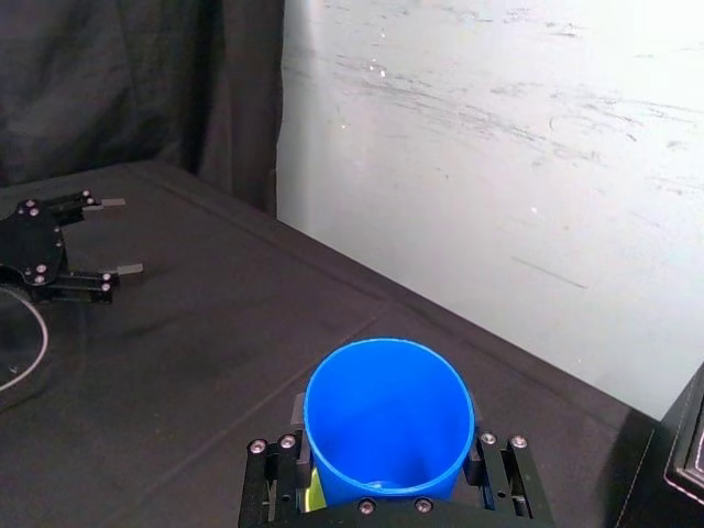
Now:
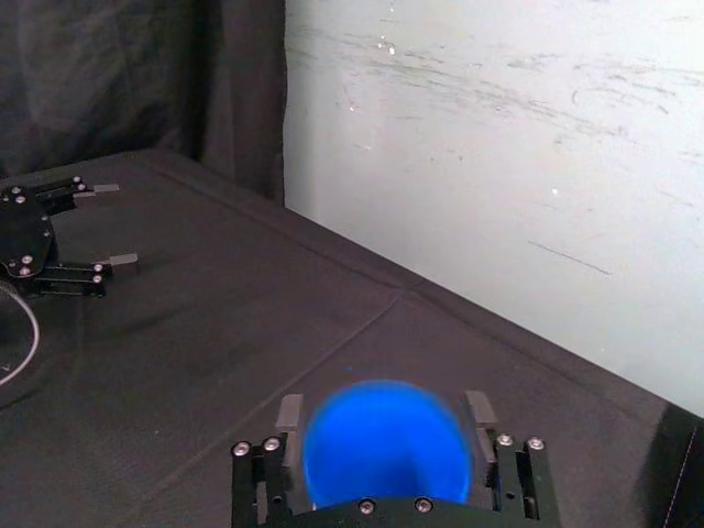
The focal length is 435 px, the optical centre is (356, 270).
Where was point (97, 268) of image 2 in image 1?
[105, 277]
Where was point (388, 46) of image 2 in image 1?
[379, 69]
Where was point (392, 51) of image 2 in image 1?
[382, 73]
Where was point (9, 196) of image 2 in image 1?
[24, 209]
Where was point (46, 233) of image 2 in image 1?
[59, 244]
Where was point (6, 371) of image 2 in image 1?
[13, 373]
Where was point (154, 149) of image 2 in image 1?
[152, 161]
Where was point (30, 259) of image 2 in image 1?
[44, 268]
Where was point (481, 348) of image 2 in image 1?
[461, 356]
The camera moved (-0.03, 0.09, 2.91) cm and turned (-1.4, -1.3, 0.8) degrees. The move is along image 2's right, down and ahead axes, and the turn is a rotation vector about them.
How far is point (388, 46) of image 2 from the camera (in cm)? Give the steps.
In image 1: (379, 69)
Lens distortion: small
Corrected for the turn = (379, 69) rotated by (1.4, 1.3, -0.8) degrees = (386, 55)
Parallax in y = 55 - 46 = 9 px, too small to triangulate
Depth by eye ≈ 69.7 cm
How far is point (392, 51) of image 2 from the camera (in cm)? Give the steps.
In image 1: (382, 73)
Lens distortion: small
Corrected for the turn = (382, 73) rotated by (1.4, 1.3, -0.8) degrees = (389, 59)
Parallax in y = 59 - 51 = 8 px, too small to triangulate
Depth by eye ≈ 69.6 cm
